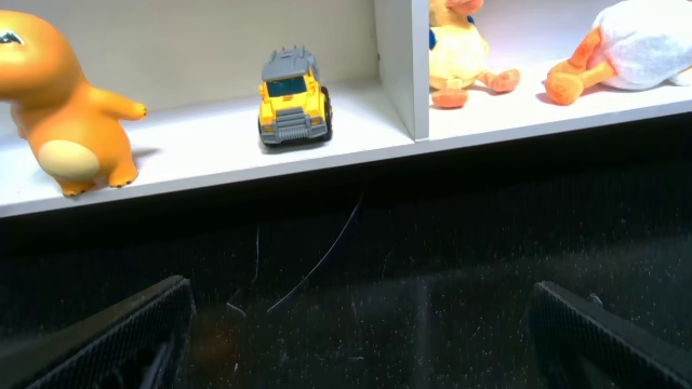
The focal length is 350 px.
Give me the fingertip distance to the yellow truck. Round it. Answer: Roughly 23cm
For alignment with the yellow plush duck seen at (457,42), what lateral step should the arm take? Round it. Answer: Right by 10cm
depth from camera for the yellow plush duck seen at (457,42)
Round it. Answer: Roughly 34cm
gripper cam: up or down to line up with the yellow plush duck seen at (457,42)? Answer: Up
